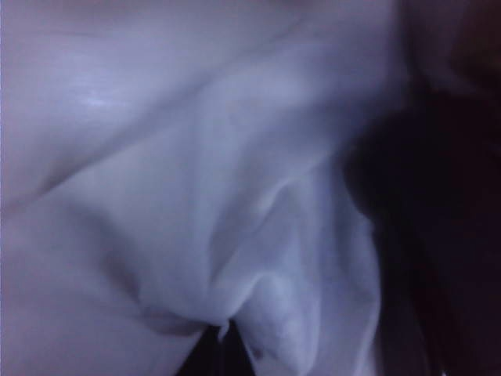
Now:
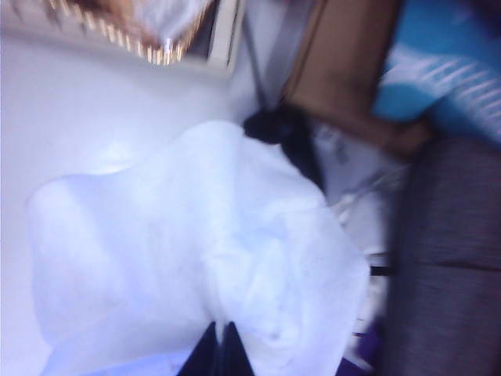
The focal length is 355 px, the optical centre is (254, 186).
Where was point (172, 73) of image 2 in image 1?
out of view
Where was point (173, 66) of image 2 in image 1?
out of view
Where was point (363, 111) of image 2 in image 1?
out of view
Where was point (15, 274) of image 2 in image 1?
out of view
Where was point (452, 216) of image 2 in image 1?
out of view
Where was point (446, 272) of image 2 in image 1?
out of view
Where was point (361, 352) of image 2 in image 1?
out of view
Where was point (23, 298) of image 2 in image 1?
out of view
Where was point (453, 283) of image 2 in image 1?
out of view
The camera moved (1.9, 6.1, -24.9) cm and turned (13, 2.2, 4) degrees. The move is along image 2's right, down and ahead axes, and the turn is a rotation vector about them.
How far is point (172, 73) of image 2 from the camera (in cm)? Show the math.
In image 1: out of view, so can't triangulate
Depth by eye ≈ 32.0 cm
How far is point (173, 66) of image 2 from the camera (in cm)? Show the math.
In image 1: out of view, so can't triangulate
Depth by eye ≈ 32.1 cm
